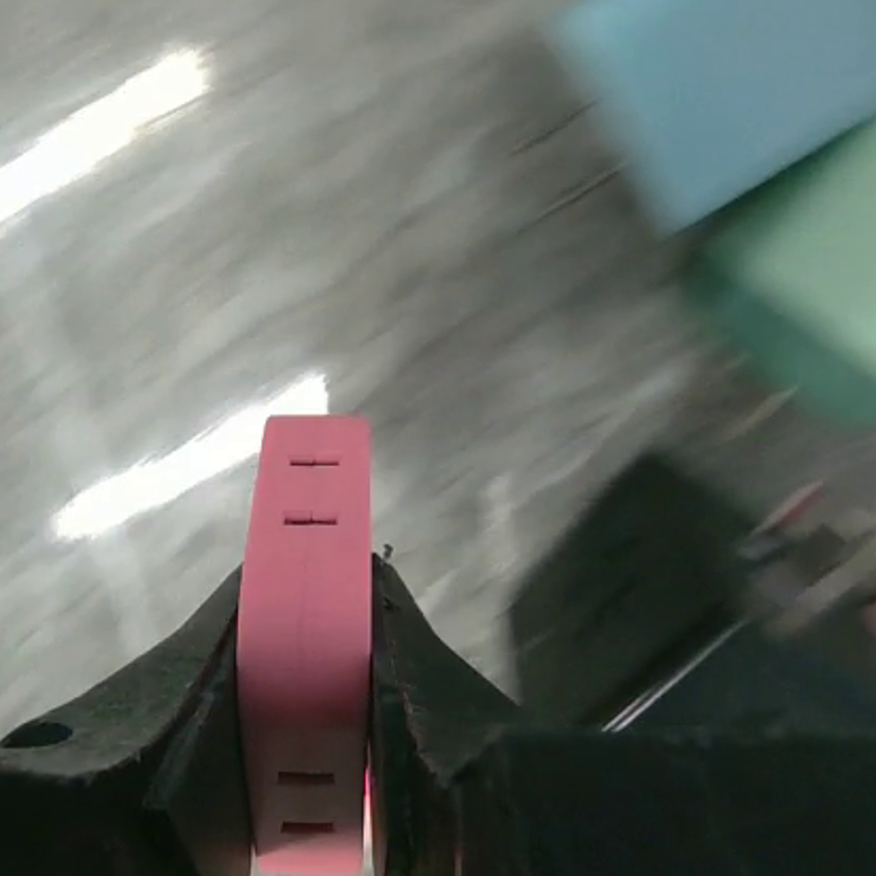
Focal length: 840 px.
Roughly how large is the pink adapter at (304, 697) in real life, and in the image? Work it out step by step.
Actual size ~ 7.2 cm
Edges: (304, 417), (304, 874)
Apparent size = 874 - 417 = 457 px
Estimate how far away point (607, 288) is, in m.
0.174
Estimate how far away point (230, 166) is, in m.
0.166
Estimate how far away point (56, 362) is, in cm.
19.1
